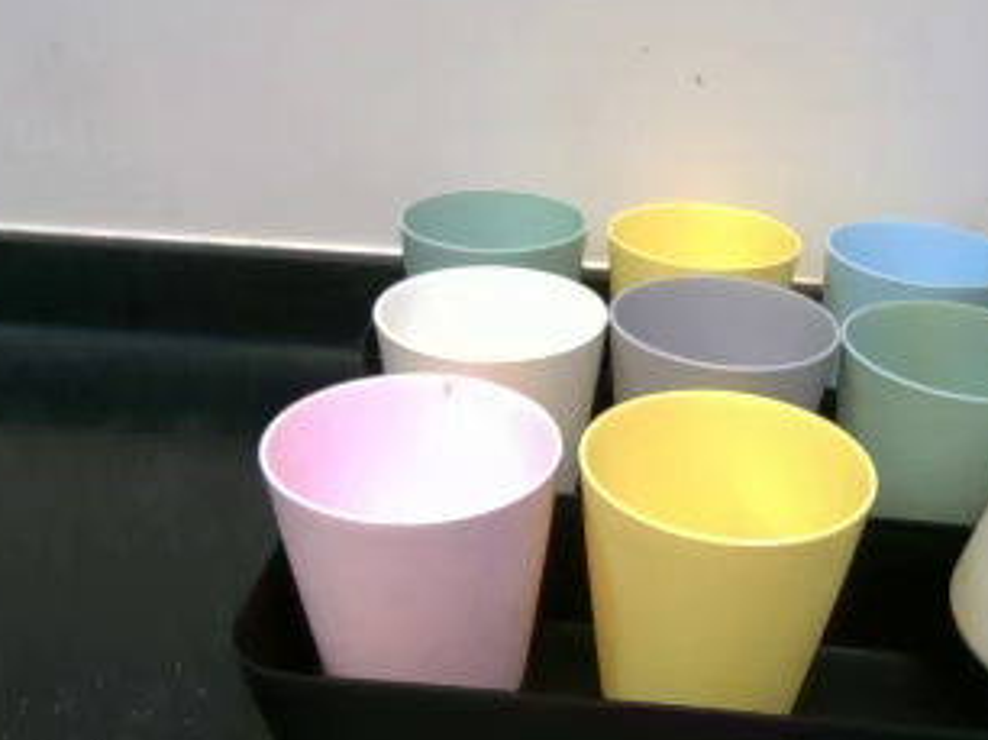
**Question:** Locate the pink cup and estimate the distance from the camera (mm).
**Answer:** (414, 528), 239 millimetres

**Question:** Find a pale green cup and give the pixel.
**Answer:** (957, 399)

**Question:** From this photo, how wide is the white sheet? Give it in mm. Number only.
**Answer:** No white sheet in this image.

